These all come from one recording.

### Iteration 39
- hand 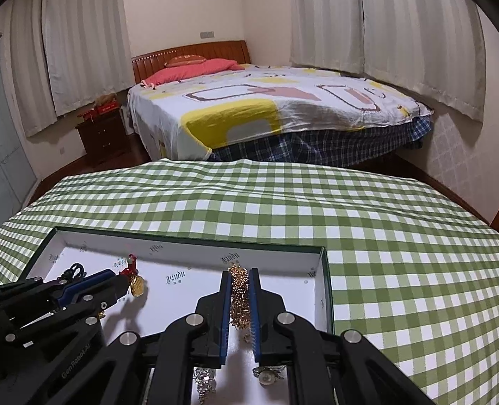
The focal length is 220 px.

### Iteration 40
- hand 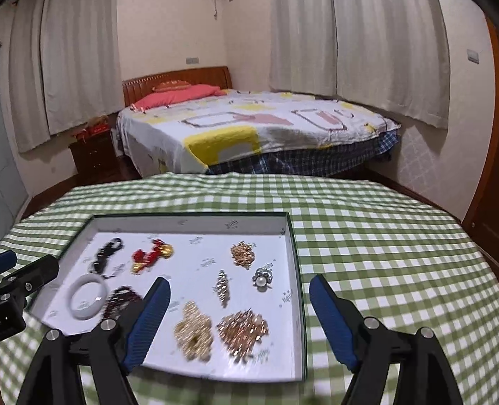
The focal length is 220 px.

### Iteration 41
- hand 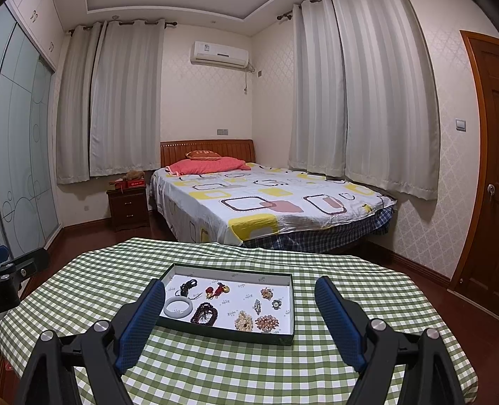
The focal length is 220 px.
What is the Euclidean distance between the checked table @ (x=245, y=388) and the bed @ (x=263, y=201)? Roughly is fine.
911 mm
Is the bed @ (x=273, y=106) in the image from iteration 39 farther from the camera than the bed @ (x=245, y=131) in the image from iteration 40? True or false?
False
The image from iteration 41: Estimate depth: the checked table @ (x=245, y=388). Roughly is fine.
244 mm
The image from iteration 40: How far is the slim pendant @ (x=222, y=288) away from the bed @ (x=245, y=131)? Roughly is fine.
471 mm
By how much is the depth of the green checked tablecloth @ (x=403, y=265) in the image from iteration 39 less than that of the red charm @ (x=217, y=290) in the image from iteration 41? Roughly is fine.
333 mm
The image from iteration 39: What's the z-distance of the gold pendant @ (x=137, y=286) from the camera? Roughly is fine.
157 mm
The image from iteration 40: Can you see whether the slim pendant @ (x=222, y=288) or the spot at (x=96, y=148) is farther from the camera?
The spot at (x=96, y=148)
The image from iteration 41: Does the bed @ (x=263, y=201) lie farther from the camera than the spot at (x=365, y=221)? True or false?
False
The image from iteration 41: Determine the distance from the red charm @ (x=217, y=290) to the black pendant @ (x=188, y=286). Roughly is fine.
76 mm
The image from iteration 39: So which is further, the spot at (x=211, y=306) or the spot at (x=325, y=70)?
The spot at (x=325, y=70)
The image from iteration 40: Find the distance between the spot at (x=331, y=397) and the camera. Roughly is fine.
116 mm
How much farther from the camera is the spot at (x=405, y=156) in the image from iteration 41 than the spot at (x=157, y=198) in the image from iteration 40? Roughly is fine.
921 mm
